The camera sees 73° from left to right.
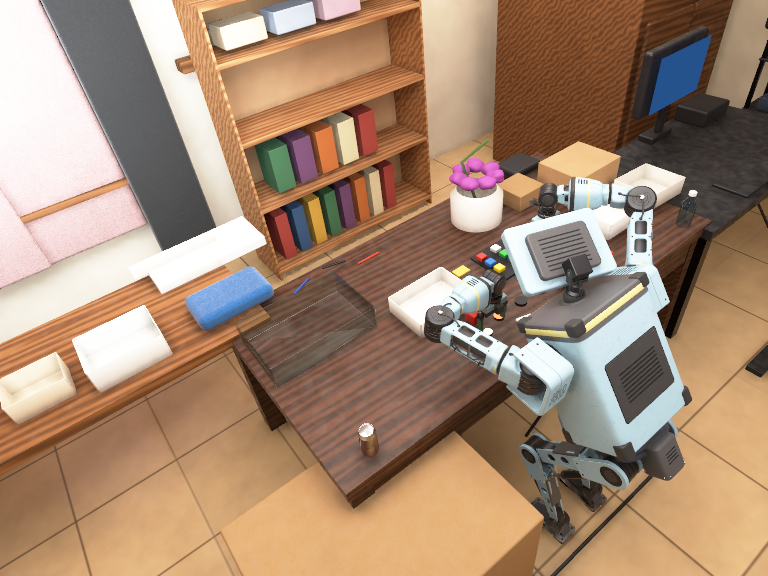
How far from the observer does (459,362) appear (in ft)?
6.488

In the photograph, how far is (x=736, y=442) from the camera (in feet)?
7.945

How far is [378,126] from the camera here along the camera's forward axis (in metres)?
3.993

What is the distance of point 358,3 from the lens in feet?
10.299

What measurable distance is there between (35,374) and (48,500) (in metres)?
0.905

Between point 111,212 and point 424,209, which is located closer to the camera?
point 111,212

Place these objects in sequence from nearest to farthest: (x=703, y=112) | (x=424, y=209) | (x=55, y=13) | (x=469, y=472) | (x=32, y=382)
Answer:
(x=469, y=472) → (x=32, y=382) → (x=55, y=13) → (x=703, y=112) → (x=424, y=209)

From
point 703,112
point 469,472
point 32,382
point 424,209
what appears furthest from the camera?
point 424,209

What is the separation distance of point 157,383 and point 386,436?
0.963 meters

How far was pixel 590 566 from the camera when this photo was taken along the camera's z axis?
2.094 metres

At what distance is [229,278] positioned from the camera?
7.732ft

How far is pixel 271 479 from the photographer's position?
8.306 feet

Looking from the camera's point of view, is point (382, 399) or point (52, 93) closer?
point (382, 399)

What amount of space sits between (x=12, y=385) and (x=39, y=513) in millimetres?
888

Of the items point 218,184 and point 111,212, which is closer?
point 111,212

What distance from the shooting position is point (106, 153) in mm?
2942

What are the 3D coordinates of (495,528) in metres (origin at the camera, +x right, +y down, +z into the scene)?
(0.351, 0.757, 1.639)

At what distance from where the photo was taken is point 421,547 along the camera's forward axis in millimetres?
1619

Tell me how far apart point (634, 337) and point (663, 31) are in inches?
102.53

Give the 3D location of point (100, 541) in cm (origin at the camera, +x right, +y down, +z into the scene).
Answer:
(-130.1, 116.3, 238.8)

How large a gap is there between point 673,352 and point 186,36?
3.185 meters

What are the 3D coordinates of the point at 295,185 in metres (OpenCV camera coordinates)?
(-0.586, -0.679, 3.447)

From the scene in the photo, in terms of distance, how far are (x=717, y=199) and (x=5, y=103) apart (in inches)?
140.07
